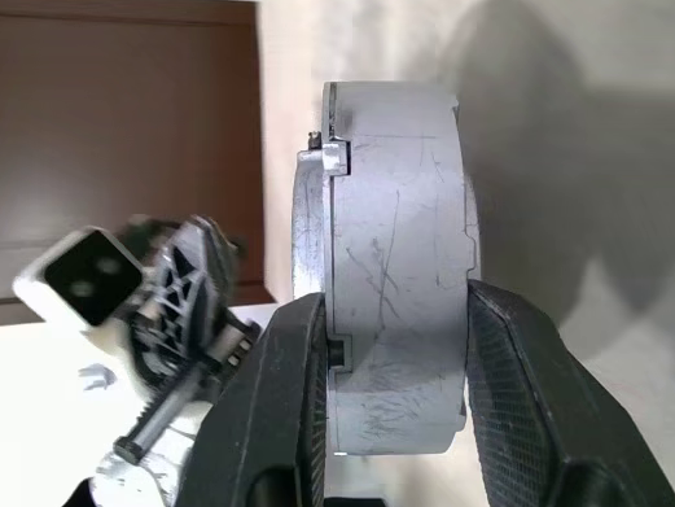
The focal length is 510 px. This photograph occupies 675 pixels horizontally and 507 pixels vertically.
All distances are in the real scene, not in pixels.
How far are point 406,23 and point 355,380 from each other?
171mm

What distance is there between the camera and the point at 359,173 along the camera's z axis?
3.82 inches

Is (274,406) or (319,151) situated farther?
(319,151)

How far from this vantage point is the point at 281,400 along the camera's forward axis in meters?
0.067

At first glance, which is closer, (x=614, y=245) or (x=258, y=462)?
(x=258, y=462)

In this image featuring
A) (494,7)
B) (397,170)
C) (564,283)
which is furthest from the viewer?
(494,7)

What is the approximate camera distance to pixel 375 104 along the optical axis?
4.22 inches

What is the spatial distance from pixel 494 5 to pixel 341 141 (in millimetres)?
87

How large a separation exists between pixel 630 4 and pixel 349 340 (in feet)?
0.292

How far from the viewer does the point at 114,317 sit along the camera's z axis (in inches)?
9.67

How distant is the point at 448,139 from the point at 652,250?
0.154ft

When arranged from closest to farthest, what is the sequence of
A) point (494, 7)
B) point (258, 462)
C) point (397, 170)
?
point (258, 462) < point (397, 170) < point (494, 7)

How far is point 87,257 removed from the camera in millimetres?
253

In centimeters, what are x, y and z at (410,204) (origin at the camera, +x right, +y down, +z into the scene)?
(1.4, -0.9, 9.5)

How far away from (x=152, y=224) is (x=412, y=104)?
8.84 inches

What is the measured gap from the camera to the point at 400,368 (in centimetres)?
9.5

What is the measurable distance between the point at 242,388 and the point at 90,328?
0.202 metres

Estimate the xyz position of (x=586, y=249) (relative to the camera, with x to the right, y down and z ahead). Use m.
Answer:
(0.058, -0.001, 0.119)

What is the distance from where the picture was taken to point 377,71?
25.2cm

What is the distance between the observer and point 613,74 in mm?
108

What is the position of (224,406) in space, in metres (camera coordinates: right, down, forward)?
(-0.015, 0.020, 0.067)

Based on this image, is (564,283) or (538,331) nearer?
(538,331)

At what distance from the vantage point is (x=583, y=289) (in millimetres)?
121
